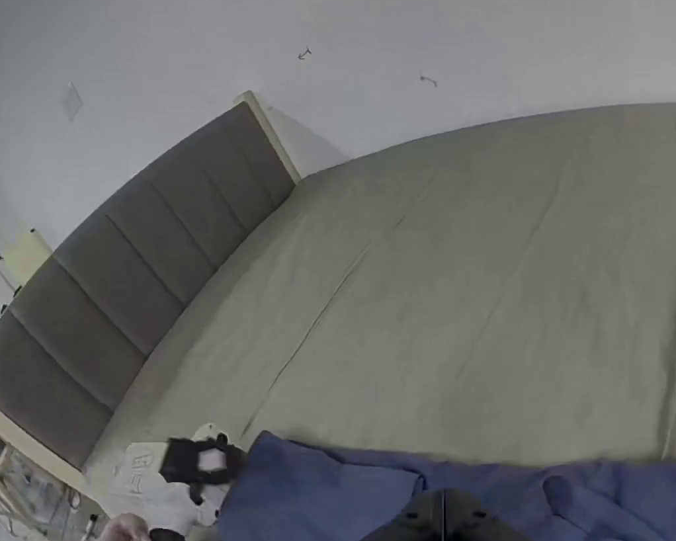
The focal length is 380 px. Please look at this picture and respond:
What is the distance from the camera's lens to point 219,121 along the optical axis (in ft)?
3.771

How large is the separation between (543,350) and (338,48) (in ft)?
3.459

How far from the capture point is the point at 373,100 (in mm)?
1102

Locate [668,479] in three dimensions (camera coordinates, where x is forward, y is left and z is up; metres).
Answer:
(0.159, -0.225, -0.141)

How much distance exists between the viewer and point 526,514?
0.207m

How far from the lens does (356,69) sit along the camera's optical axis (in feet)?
3.469

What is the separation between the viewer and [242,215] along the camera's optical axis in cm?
117.3

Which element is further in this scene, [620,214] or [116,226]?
[116,226]

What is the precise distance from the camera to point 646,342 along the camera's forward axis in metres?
0.265

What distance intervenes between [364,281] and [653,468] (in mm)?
476

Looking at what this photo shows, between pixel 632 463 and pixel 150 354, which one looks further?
pixel 150 354

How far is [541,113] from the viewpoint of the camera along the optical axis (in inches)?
34.68

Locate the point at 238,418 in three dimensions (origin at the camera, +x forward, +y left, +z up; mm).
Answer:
(496, 148, -199)

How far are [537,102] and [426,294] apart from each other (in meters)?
0.748

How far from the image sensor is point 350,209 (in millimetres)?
882

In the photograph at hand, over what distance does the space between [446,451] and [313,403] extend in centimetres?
19.0

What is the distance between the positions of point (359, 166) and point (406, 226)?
0.528 metres

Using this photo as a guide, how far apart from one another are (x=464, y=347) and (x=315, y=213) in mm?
674

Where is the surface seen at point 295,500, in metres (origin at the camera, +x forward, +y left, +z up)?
(0.326, 0.053, -0.222)

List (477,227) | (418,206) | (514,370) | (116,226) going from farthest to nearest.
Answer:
1. (116,226)
2. (418,206)
3. (477,227)
4. (514,370)

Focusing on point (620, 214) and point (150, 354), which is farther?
point (150, 354)

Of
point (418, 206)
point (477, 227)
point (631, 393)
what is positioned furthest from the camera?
point (418, 206)

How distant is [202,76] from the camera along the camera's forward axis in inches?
50.68
